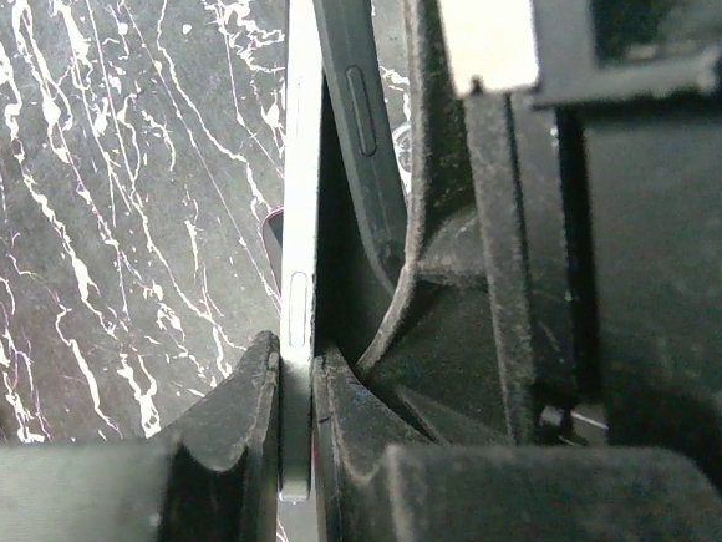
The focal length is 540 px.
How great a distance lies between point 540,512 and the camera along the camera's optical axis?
32 mm

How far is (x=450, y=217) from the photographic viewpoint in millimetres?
72

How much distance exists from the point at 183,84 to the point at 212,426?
0.25m

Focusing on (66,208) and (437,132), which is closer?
(437,132)

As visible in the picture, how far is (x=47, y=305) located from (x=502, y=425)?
355mm

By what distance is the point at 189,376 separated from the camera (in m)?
0.30

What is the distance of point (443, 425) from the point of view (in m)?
0.10

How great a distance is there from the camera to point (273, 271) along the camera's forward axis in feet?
0.87

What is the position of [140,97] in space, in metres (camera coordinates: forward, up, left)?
(0.299, 0.100, 0.127)

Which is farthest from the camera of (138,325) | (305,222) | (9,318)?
(9,318)

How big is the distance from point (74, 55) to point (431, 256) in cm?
33.4

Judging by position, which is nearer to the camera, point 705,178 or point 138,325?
point 705,178

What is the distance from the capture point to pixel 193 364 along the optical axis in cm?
30.3

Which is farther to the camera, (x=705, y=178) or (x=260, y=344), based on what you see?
(x=260, y=344)

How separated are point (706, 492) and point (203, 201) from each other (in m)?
0.28

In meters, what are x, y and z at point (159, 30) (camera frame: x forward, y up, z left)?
(0.289, 0.133, 0.111)

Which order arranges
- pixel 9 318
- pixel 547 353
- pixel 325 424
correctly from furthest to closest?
1. pixel 9 318
2. pixel 325 424
3. pixel 547 353

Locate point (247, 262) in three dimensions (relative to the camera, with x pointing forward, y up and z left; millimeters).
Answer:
(280, 5, 60)

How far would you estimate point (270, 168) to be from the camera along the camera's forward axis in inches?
10.58

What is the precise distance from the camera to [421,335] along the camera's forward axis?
0.10 metres

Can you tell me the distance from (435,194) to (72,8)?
0.34 meters

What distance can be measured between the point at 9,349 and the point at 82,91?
0.20m

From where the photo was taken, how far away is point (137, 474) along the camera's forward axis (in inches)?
1.23
